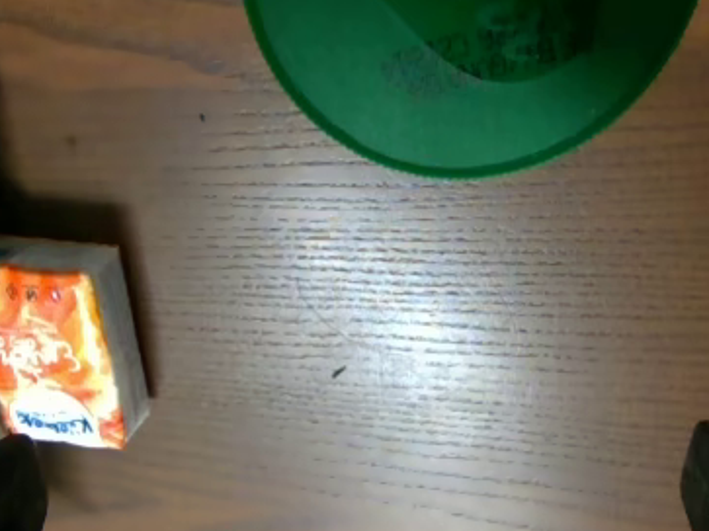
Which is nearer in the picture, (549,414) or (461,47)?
(461,47)

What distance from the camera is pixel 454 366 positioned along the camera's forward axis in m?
0.220

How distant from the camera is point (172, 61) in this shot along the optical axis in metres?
0.187

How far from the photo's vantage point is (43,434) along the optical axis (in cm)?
23.0

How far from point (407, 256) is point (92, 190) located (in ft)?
0.354

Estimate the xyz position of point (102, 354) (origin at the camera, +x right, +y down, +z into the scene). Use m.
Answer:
(-0.084, 0.030, 0.211)

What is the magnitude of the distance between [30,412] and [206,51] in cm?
14.2

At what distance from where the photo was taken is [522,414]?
0.738ft

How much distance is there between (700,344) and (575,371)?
39 millimetres

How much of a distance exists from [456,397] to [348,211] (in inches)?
3.09

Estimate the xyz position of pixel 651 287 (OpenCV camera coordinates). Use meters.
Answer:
(0.091, 0.007, 0.194)

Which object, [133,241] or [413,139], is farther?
[133,241]

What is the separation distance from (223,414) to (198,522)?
0.220 feet

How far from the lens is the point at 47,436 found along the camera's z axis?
0.755ft

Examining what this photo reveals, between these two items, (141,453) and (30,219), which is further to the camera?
(141,453)

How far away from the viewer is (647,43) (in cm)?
8.8

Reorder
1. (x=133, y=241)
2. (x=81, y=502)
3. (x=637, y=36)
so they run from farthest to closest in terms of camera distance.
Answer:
(x=81, y=502)
(x=133, y=241)
(x=637, y=36)

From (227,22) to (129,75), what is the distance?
0.036 metres

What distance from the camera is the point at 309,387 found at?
23.6 cm

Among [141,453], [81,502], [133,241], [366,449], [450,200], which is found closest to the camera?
[450,200]

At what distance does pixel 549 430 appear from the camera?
0.741 feet

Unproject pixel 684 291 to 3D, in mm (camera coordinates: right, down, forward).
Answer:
(101, 8, 193)

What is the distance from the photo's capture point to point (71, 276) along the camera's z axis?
0.651ft
